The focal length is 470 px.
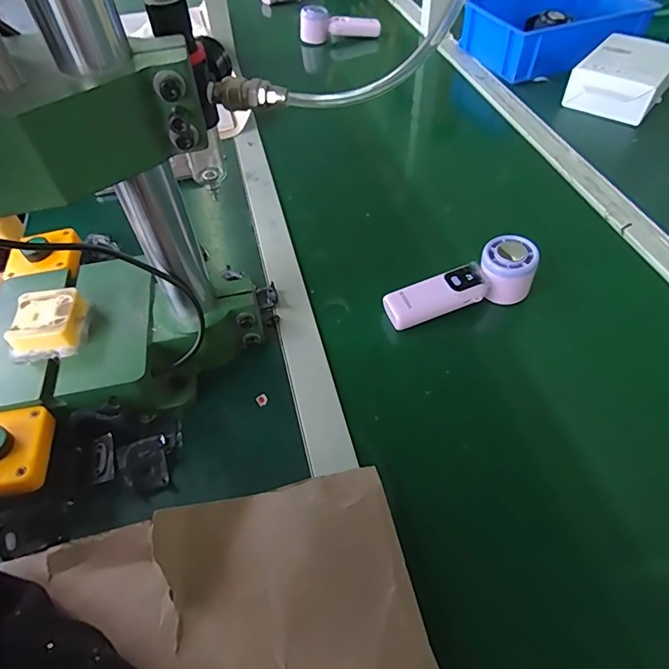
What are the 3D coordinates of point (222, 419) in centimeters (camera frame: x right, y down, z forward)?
(-10.5, 8.1, 44.6)

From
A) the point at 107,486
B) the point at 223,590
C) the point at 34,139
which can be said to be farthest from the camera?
the point at 107,486

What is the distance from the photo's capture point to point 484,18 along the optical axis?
84.2 cm

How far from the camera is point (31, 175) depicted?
10.77 inches

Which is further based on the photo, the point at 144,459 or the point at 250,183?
the point at 250,183

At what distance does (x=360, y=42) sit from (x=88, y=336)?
891 millimetres

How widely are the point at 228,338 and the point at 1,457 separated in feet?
0.68

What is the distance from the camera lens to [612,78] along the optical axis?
2.378ft

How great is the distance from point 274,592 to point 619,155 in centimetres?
75.0

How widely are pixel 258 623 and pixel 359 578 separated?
0.08 metres

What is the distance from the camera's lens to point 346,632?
0.32 m

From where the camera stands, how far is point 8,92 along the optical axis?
0.862ft

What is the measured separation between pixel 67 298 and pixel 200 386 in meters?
0.14

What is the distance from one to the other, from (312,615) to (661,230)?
0.59 meters

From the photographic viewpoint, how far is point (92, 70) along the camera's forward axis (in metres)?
0.28

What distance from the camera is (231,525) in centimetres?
36.5

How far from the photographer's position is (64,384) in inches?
15.91

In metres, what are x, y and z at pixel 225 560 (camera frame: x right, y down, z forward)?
(-0.081, 0.168, 0.352)

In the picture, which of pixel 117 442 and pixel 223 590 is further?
pixel 117 442

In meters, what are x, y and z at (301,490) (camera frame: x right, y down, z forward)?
(-0.027, 0.126, 0.381)

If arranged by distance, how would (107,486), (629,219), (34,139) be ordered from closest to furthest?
(34,139), (107,486), (629,219)

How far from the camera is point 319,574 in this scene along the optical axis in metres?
0.34

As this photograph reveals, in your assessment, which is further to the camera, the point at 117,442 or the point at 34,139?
the point at 117,442
